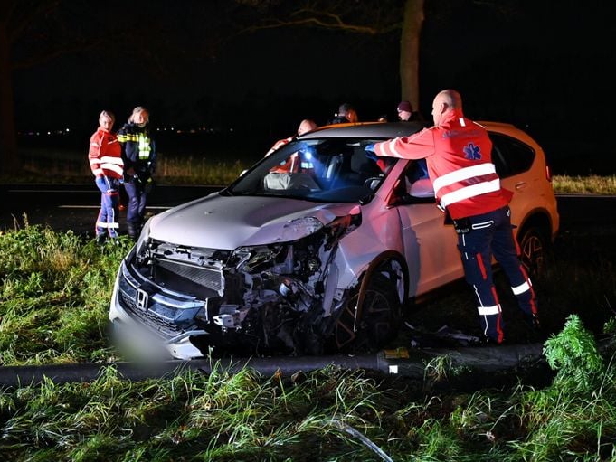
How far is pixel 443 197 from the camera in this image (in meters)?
5.17

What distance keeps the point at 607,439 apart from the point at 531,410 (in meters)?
0.44

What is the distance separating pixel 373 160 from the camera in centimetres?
567

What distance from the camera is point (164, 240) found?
4.86 m

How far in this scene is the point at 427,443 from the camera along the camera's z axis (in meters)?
3.39

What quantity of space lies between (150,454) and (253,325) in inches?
50.1

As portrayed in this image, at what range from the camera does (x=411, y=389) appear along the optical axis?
4122mm

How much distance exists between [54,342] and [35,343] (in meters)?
0.13

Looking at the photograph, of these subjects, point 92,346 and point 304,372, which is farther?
point 92,346

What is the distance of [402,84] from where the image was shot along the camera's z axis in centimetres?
1857

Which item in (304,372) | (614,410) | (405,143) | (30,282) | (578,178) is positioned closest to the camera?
(614,410)

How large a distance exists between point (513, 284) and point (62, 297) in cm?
387

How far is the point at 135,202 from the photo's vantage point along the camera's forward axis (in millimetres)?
9640

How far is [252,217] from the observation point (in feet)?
15.9

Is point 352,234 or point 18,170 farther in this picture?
point 18,170

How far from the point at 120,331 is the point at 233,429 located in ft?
5.48

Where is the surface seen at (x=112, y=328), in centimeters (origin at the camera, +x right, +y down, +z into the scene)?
(-147, 73, 549)

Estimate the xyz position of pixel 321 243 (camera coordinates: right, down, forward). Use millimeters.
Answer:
(87, 81, 4652)

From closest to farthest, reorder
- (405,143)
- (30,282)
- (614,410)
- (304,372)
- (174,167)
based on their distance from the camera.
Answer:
(614,410)
(304,372)
(405,143)
(30,282)
(174,167)

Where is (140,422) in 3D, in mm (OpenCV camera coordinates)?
(-854, 979, 3724)

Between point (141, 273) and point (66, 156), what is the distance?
1481 inches

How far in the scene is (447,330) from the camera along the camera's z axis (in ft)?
17.8

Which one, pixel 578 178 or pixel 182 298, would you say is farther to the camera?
pixel 578 178
